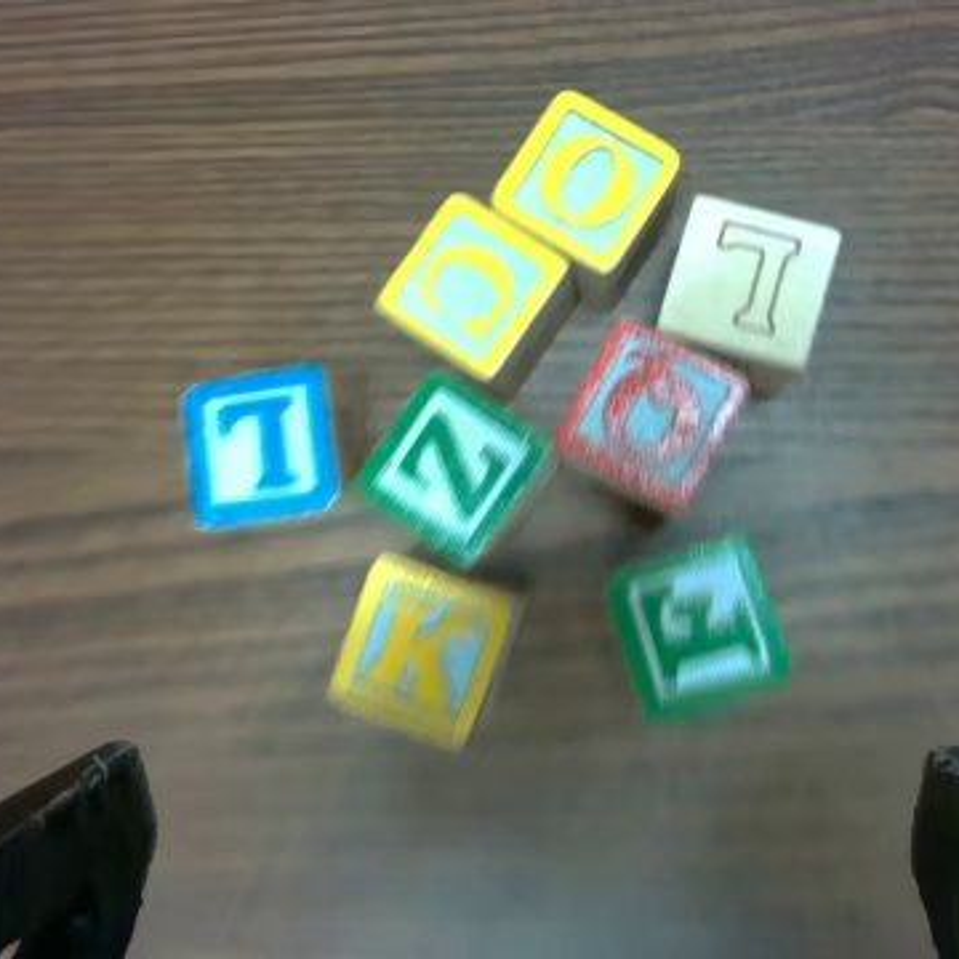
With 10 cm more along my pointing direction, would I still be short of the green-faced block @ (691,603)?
Nope.
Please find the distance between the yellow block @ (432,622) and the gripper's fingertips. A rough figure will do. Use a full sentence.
The yellow block @ (432,622) sits 8 cm from the gripper's fingertips.
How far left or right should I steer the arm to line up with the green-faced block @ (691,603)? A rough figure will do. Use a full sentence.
The left/right gap between the gripper fingers and the green-faced block @ (691,603) measures 3 cm right.
